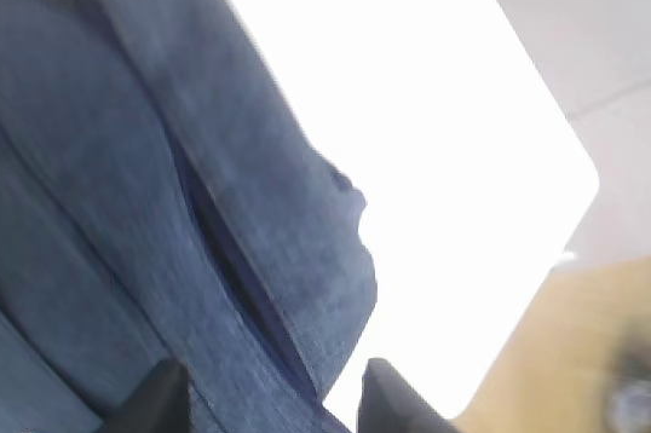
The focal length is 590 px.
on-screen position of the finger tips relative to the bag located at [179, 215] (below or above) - Below
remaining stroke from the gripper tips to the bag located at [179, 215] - 0.076 m
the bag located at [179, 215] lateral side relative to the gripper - Left
